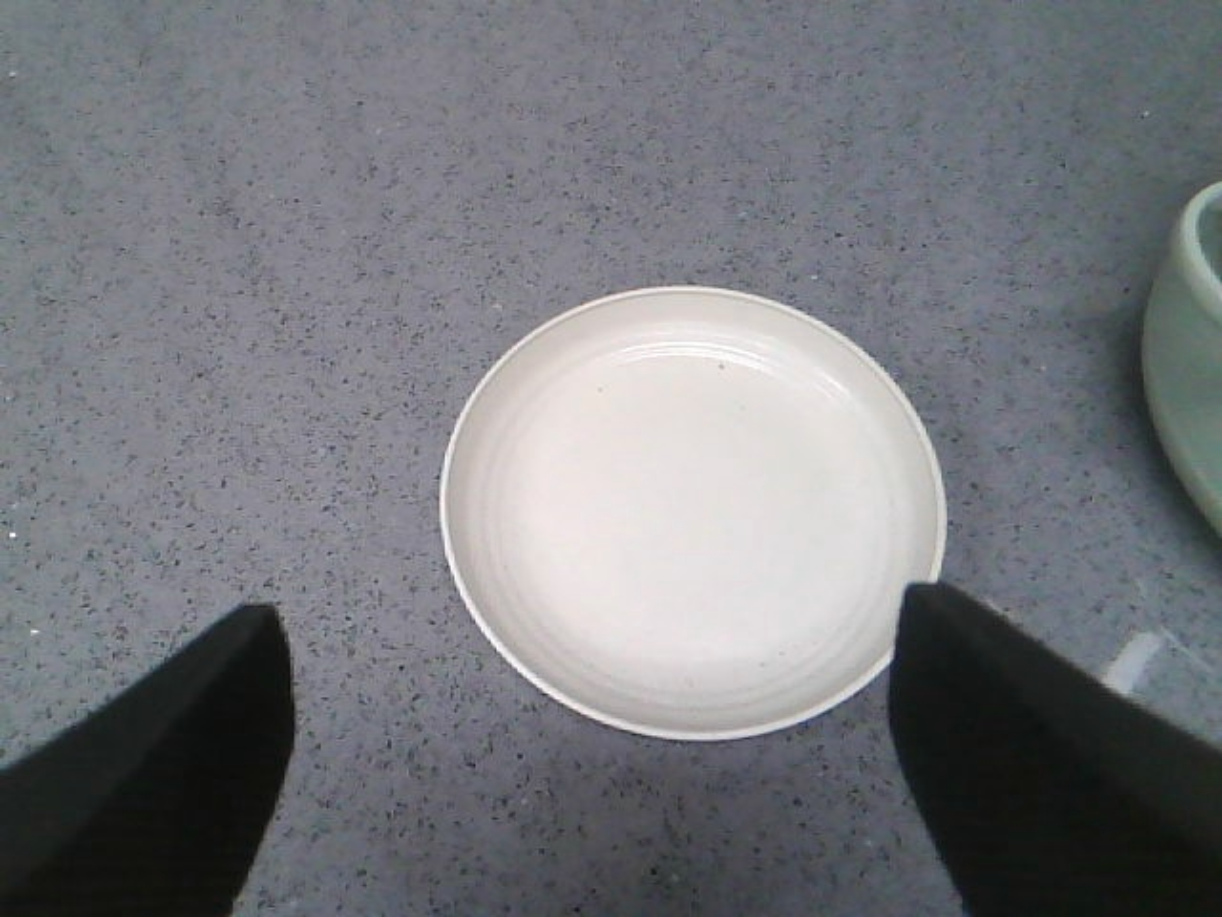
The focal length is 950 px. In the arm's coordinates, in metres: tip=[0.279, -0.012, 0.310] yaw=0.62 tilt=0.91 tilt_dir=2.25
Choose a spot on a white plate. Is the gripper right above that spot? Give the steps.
White plate: at (694, 507)
Where the gripper would land: (619, 861)
Error right in the image ~ 0.033 m
Error up in the image ~ 0.131 m
Image right, in the arm's axes = (cos(yaw), sin(yaw)) = (cos(0.62), sin(0.62)) = (0.814, 0.581)
Image up, in the arm's axes = (-sin(yaw), cos(yaw)) = (-0.581, 0.814)
Move = error right * image right + error up * image up = 0.033 * (0.814, 0.581) + 0.131 * (-0.581, 0.814) = (-0.049, 0.126) m
New position = tip + move = (0.279, -0.012) + (-0.049, 0.126) = (0.230, 0.114) m
Length of the move = sqrt((-0.049)**2 + 0.126**2) = 0.135 m
Lined up (within 0.02 m)? 0.135 >= 0.02, so no
